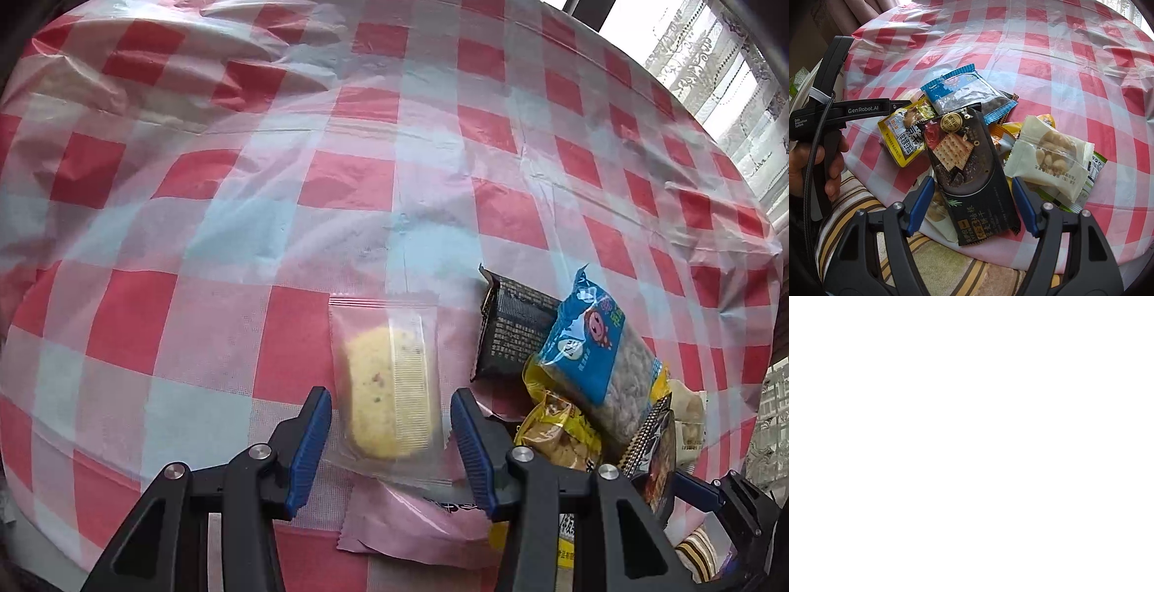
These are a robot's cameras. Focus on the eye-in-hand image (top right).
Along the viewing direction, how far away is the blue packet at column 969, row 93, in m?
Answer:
0.149 m
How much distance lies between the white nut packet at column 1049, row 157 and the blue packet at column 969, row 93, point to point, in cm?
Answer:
10.5 cm
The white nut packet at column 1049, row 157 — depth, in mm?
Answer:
111 mm
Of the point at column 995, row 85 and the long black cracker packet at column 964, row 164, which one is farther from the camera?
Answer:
The point at column 995, row 85
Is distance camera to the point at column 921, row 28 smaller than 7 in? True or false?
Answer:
False
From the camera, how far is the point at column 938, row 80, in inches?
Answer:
6.4 in
